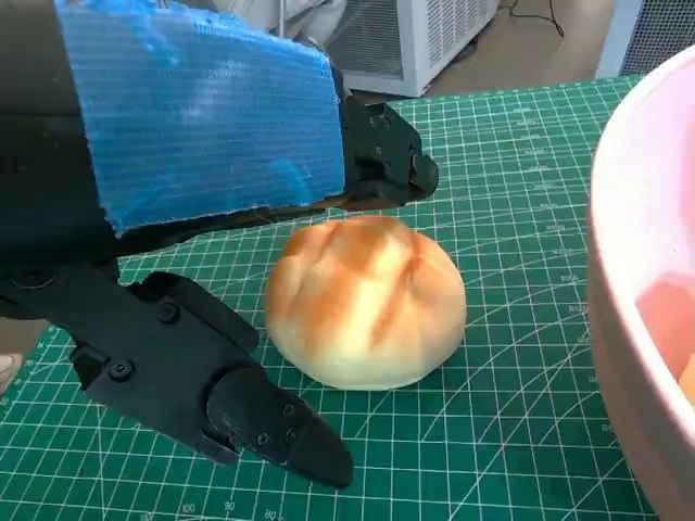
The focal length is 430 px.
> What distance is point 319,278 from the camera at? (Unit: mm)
Approx. 153 mm.
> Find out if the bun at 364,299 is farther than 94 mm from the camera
Yes.
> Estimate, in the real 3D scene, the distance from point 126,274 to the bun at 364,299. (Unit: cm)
Approx. 15.9 cm.
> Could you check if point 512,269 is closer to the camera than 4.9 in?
No.
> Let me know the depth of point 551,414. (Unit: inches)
Approx. 5.9 in.
